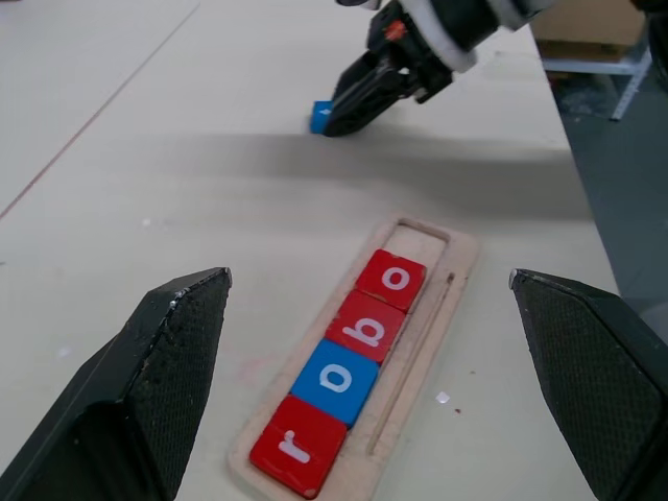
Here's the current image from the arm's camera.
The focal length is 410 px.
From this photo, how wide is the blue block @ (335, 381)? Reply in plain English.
Somewhere near 3.0 cm.
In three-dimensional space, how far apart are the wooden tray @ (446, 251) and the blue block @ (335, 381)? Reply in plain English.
Close to 10.0 cm.
